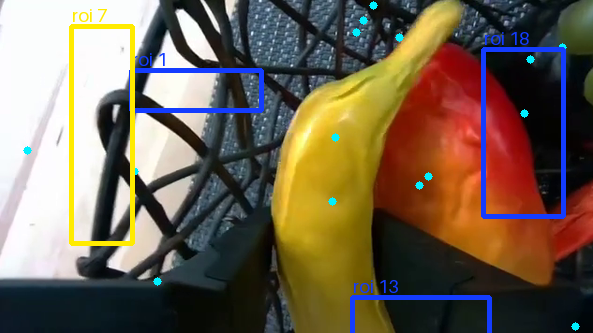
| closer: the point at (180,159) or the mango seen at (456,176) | the mango seen at (456,176) |
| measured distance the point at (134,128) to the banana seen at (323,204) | 16 centimetres |
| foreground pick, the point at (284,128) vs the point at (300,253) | the point at (300,253) |
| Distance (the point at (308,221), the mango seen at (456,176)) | 5 centimetres |
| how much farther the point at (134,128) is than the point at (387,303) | 11 centimetres |
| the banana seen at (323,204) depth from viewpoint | 8 centimetres |
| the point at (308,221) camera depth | 8 centimetres |
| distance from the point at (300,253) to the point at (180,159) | 13 centimetres |
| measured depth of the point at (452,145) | 9 centimetres |
